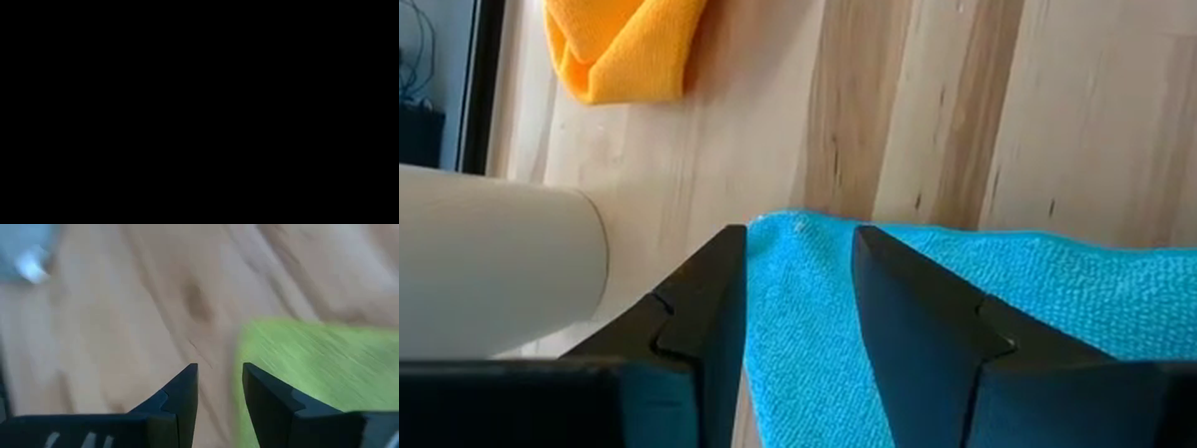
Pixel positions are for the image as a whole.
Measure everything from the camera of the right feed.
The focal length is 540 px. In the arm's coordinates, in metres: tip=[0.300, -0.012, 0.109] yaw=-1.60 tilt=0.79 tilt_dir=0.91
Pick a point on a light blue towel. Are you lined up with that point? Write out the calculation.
Light blue towel: pixel (1105, 300)
Going straight down, the gripper lands at: (972, 232)
Gap right in the picture ≈ 0.042 m
Gap up in the picture ≈ -0.017 m
Picture right, in the arm's axes = (cos(yaw), sin(yaw)) = (cos(-1.60), sin(-1.60)) = (-0.029, -1.000)
Picture up, in the arm's axes = (-sin(yaw), cos(yaw)) = (1.000, -0.029)
Move = gap right · picture right + gap up · picture up = 0.042 · (-0.029, -1.000) + (-0.017) · (1.000, -0.029) = (-0.018, -0.042) m
Target = tip + move = (0.300, -0.012) + (-0.018, -0.042) = (0.282, -0.054) m
Length of the move = √((-0.018)² + (-0.042)²) = 0.046 m
Lined up (within 0.02 m)? 0.046 ≥ 0.02, so no
